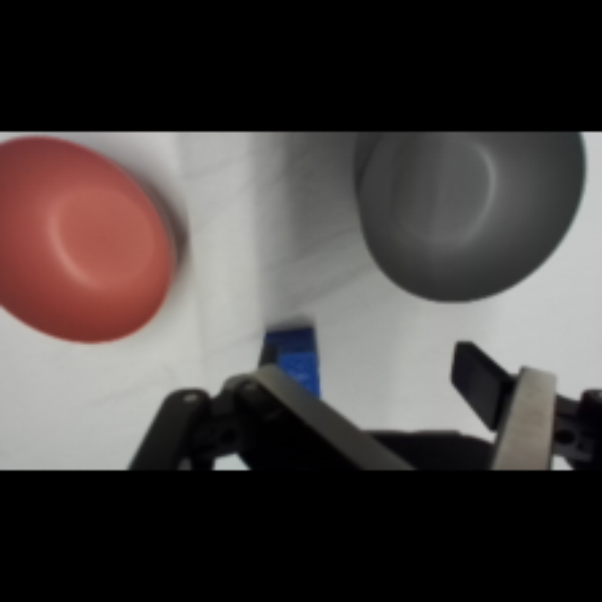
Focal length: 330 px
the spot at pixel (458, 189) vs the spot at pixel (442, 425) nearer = the spot at pixel (458, 189)
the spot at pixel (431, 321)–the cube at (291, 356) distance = 16.6 cm
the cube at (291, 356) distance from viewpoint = 32.5 cm
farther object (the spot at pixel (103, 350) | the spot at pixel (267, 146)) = the spot at pixel (103, 350)
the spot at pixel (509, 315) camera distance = 36.6 cm
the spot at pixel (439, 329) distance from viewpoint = 37.2 cm
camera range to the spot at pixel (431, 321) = 36.8 cm
